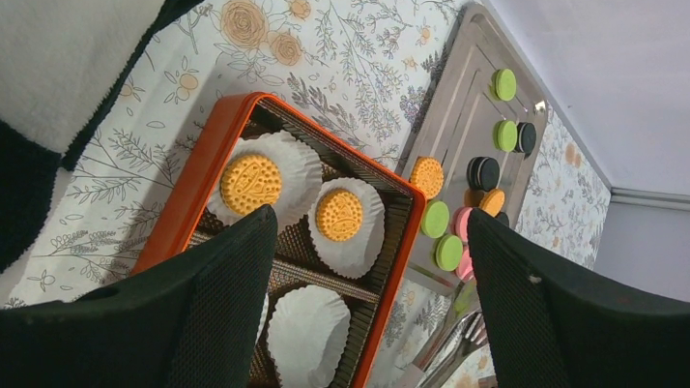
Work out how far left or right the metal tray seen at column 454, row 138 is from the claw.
0.097 metres to the right
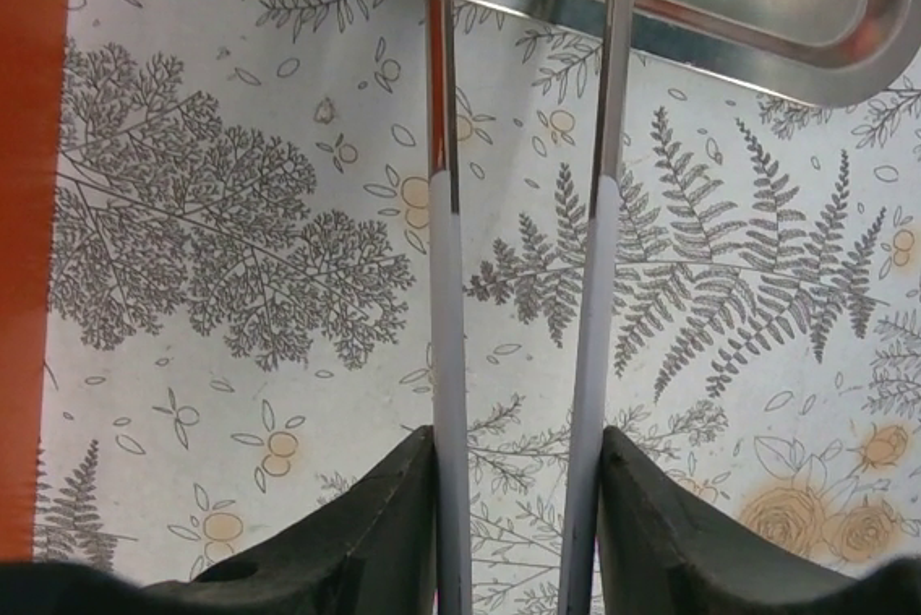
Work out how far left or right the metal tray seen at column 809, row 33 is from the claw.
0.098 metres to the right
